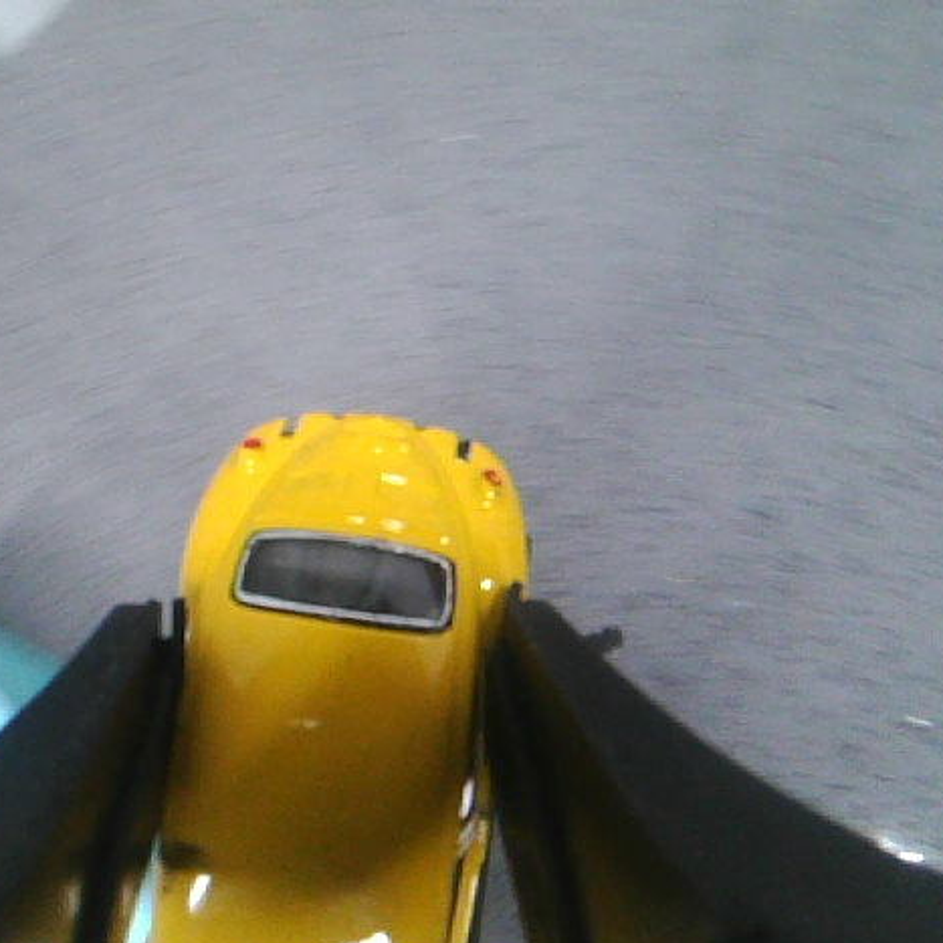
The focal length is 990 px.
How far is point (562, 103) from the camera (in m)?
0.38
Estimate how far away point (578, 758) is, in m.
0.09
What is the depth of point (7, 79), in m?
0.45
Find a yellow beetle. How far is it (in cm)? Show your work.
Location: (348, 669)
Opposite edges: (182, 683), (480, 715)
Size in pixels = √((480 − 182)² + (715 − 683)²) = 300 px
Physical size ≈ 3.4 cm
Depth = focal length × physical size ÷ size in pixels = 990 × 3.4 ÷ 300 = 11.2 cm
